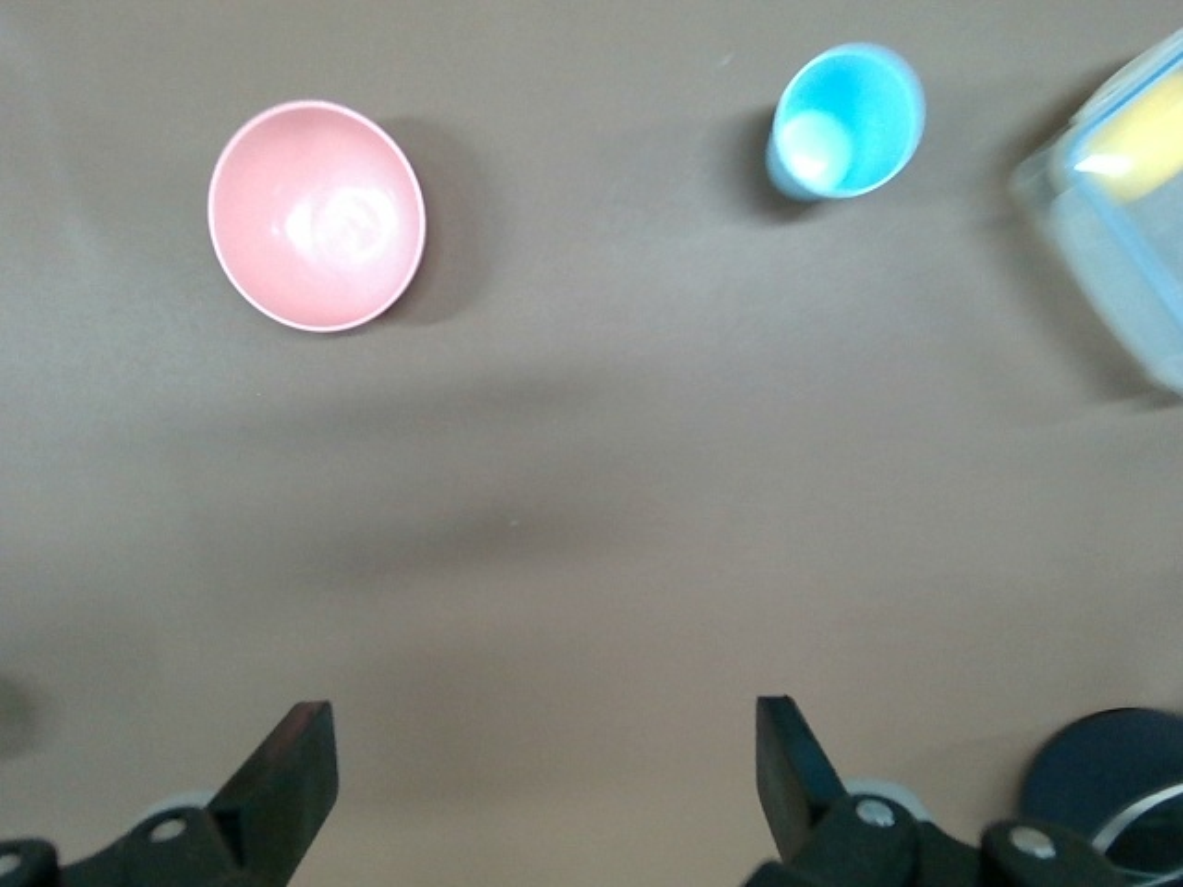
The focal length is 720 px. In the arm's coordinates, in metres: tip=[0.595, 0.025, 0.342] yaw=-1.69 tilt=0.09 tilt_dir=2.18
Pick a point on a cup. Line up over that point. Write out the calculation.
Cup: at (847, 124)
Where the gripper would land: (610, 444)
Gap right in the picture ≈ 0.151 m
Gap up in the picture ≈ 0.207 m
Picture right, in the arm's axes = (cos(yaw), sin(yaw)) = (cos(-1.69), sin(-1.69)) = (-0.119, -0.993)
Picture up, in the arm's axes = (-sin(yaw), cos(yaw)) = (0.993, -0.119)
Move = gap right × picture right + gap up × picture up = 0.151 × (-0.119, -0.993) + 0.207 × (0.993, -0.119) = (0.188, -0.175) m
Goal = tip + move = (0.595, 0.025) + (0.188, -0.175) = (0.783, -0.150) m
Distance to move = √(0.188² + (-0.175)²) = 0.257 m
Lined up before moving (within 0.02 m)? 0.257 ≥ 0.02, so no
